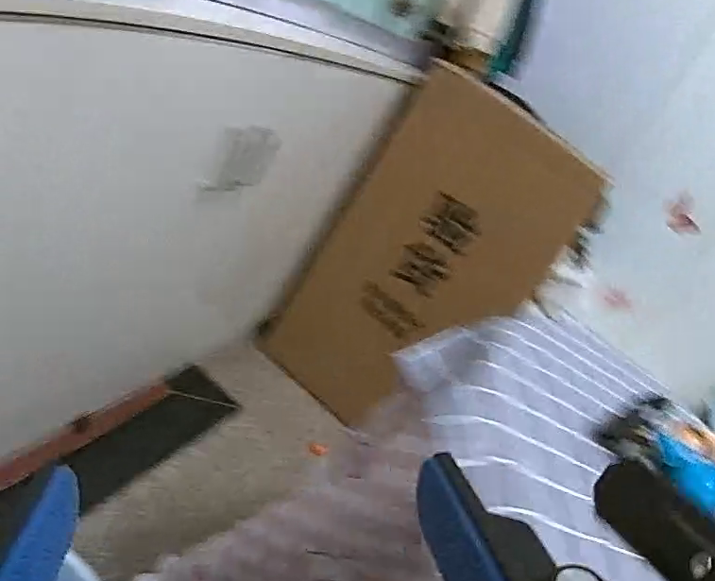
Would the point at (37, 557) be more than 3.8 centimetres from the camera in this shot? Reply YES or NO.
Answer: YES
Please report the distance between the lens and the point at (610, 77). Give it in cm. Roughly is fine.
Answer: 158 centimetres
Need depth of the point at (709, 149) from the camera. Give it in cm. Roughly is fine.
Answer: 151 centimetres
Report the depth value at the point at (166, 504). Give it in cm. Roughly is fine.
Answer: 95 centimetres
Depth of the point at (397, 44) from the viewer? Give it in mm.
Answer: 1180 millimetres
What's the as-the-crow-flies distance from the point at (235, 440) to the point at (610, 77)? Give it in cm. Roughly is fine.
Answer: 148 centimetres
